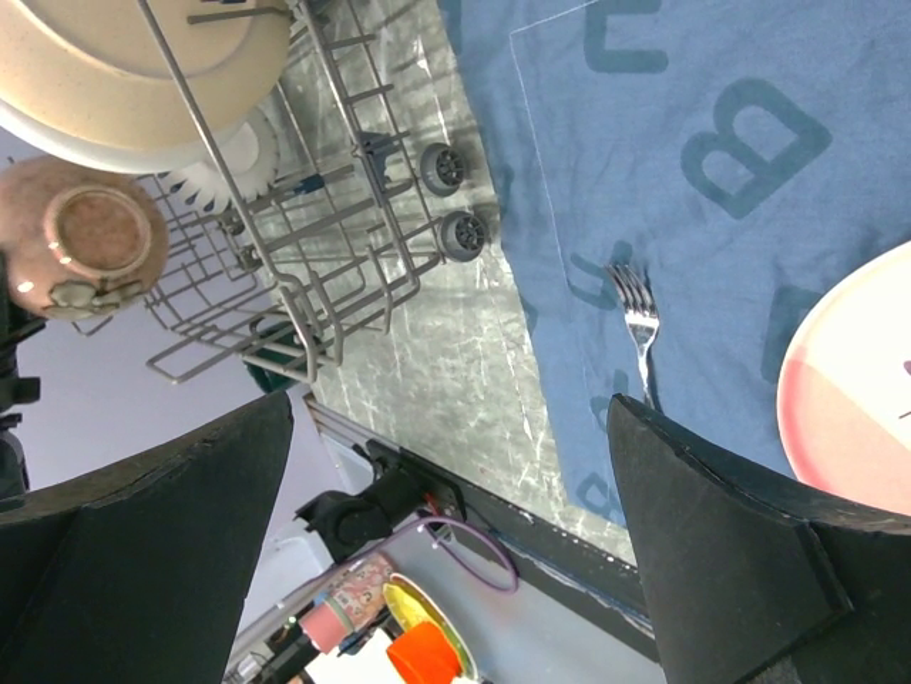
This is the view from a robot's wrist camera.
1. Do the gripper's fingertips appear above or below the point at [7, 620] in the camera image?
above
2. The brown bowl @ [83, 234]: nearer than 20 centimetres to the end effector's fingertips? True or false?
false
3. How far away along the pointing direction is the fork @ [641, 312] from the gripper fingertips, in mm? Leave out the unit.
141
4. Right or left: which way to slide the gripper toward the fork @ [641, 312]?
right
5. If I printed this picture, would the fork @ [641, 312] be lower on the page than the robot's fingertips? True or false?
false
